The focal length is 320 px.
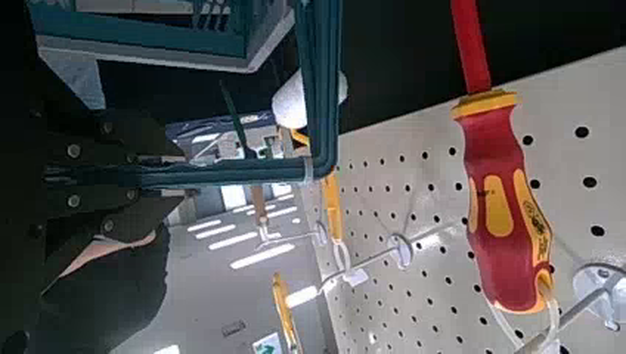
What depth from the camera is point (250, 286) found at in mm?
3530

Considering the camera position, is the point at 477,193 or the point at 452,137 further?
the point at 452,137

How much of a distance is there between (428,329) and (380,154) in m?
0.184

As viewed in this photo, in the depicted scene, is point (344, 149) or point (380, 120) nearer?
point (380, 120)

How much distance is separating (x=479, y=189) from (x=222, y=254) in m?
3.832

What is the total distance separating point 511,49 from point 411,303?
0.251m

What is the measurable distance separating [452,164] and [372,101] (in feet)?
0.416

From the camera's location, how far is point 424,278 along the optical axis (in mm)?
309

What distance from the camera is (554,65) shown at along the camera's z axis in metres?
0.191

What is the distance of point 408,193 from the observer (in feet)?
0.999

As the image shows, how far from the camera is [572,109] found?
0.180 m

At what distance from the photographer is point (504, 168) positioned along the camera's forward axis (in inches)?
5.15

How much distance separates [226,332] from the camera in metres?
3.182

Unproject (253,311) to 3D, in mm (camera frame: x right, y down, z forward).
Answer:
(-651, 1386, 3363)

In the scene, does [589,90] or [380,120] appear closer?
[589,90]

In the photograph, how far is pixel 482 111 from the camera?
13.0cm

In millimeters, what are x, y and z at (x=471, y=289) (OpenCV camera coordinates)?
(130, 91, 264)

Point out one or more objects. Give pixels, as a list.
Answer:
- crate [163,30]
- teal handle bar [319,89]
